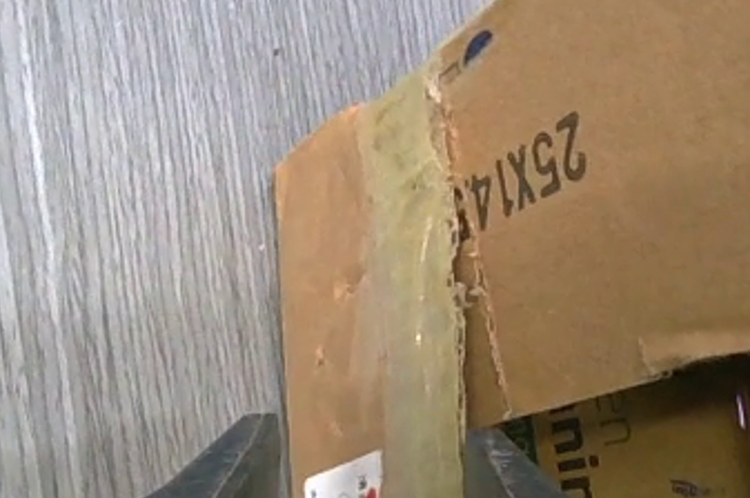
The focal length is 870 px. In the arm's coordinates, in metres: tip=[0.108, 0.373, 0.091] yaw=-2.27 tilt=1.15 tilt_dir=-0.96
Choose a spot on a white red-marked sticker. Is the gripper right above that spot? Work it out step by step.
White red-marked sticker: pixel (346, 494)
Where the gripper would land: (211, 466)
Offset right in the picture ≈ 0.013 m
Offset up in the picture ≈ -0.008 m
Picture right, in the arm's axes = (cos(yaw), sin(yaw)) = (cos(-2.27), sin(-2.27)) = (-0.644, -0.765)
Picture up, in the arm's axes = (-sin(yaw), cos(yaw)) = (0.765, -0.644)
Move = offset right * picture right + offset up * picture up = 0.013 * (-0.644, -0.765) + (-0.008) * (0.765, -0.644) = (-0.014, -0.005) m
Target = tip + move = (0.108, 0.373) + (-0.014, -0.005) = (0.094, 0.368) m
Length of the move = sqrt((-0.014)^2 + (-0.005)^2) = 0.015 m
Lined up (within 0.02 m)? 0.015 < 0.02, so yes
